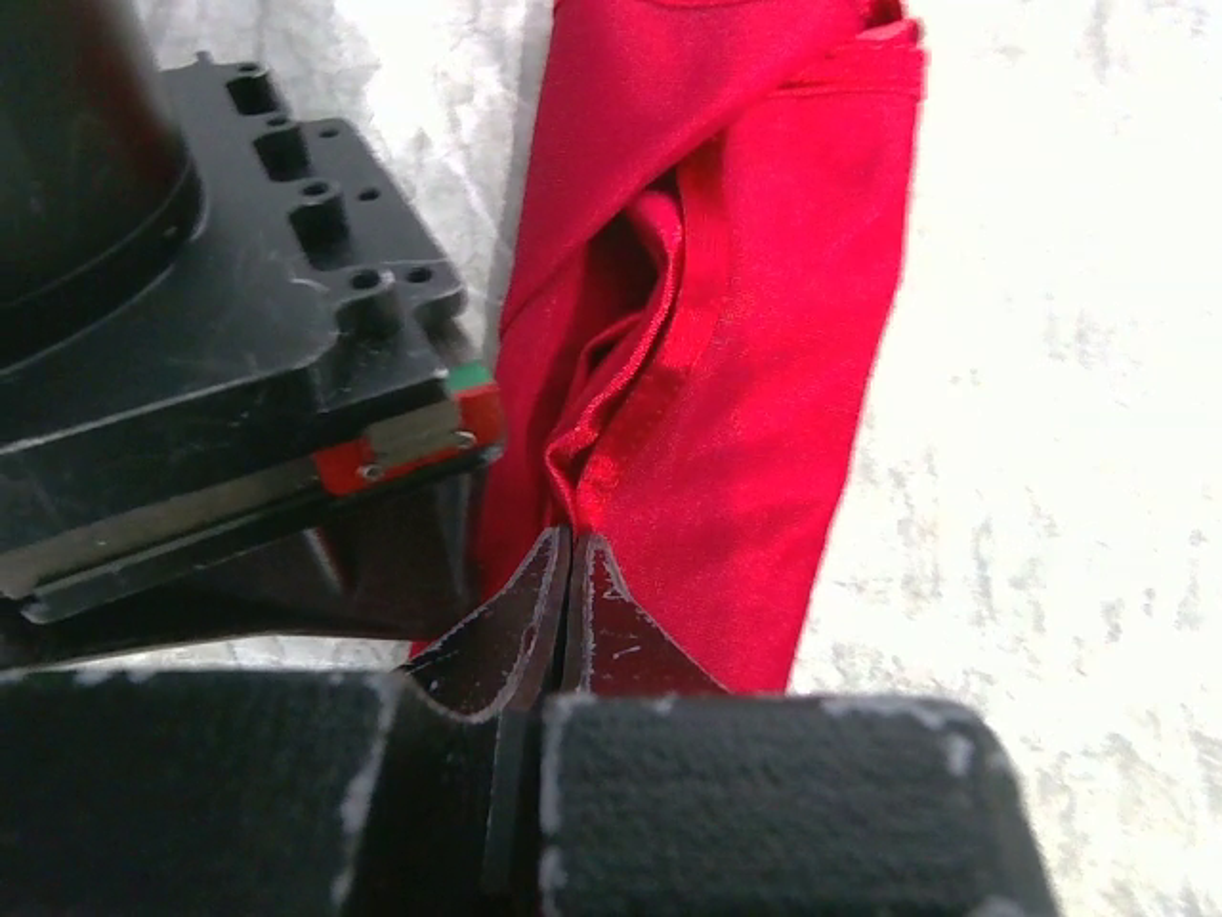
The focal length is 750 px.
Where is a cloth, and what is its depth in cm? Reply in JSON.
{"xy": [711, 237], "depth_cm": 13.9}
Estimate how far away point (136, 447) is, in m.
0.061
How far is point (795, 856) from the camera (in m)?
0.029
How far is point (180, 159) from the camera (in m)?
0.073
